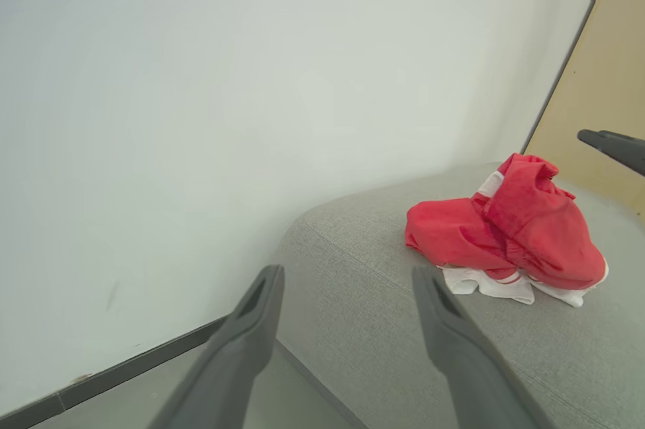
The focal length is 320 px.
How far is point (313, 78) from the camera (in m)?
0.50
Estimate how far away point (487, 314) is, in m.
0.36
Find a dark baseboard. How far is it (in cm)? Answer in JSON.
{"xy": [53, 405], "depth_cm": 44.8}
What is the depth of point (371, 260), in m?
0.43
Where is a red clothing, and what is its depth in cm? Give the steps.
Pixel: (518, 229)
Edge pixels: (420, 203), (586, 227)
Span in the image = sqrt((586 - 420)^2 + (227 - 203)^2) = 168 px
True span ≈ 17.9 cm
Distance from the camera = focal length * true span / span in the image = 320 * 17.9 / 168 = 34.1 cm
